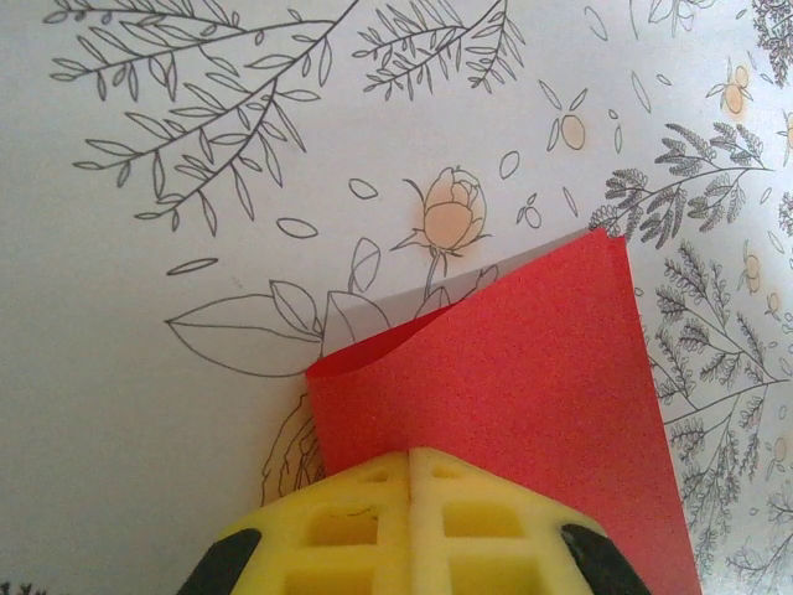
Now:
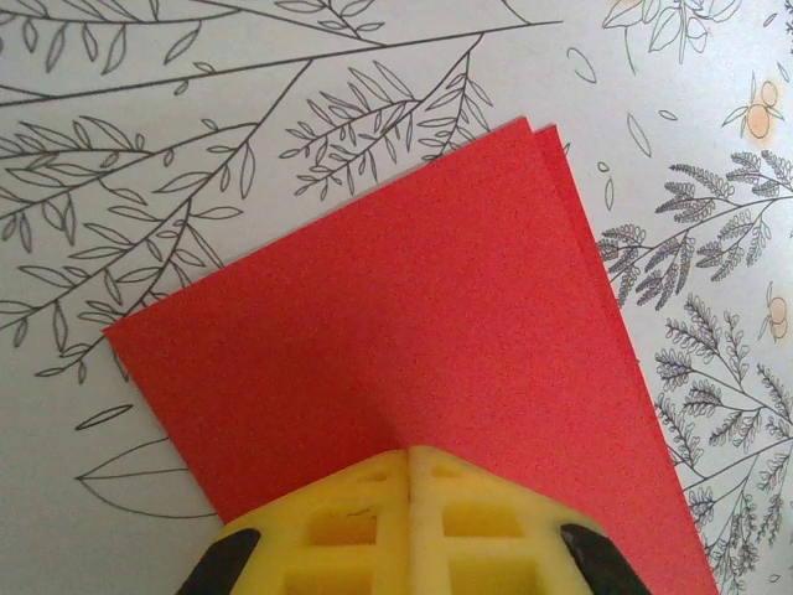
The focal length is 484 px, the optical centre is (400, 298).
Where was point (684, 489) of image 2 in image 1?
[681, 416]
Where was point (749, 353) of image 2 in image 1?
[730, 301]
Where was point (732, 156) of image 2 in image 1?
[714, 125]
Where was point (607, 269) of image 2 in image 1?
[617, 205]
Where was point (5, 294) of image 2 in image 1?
[112, 136]
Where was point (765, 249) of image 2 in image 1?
[741, 211]
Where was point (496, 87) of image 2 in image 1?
[528, 29]
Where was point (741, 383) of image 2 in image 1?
[725, 327]
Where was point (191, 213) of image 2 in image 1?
[276, 91]
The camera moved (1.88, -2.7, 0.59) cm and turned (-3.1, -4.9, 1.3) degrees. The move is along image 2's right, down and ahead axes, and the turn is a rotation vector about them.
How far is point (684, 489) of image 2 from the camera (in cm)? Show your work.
In image 1: (681, 416)
Lens distortion: small
Without the rotation = (681, 416) rotated by (3.1, 4.9, -1.3) degrees = (738, 387)
Disparity in y = 387 - 489 = -102 px
Pixels from centre = 387 - 298 = 89 px
Depth = (focal length · move down - pixels from centre · move ahead) / disparity = (484 · (-2.7) - 89 · 0.59) / (-102) = (-1306.8 - 52.51) / (-102) = -1359.31 / (-102) = 13.3 cm
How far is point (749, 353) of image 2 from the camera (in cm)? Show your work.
In image 1: (730, 301)
Lens distortion: small
Without the rotation = (730, 301) rotated by (3.1, 4.9, -1.3) degrees = (795, 266)
Disparity in y = 266 - 353 = -87 px
Pixels from centre = 266 - 298 = -32 px
Depth = (focal length · move down - pixels from centre · move ahead) / disparity = (484 · (-2.7) - (-32) · 0.59) / (-87) = (-1306.8 - (-18.88)) / (-87) = -1287.92 / (-87) = 14.8 cm
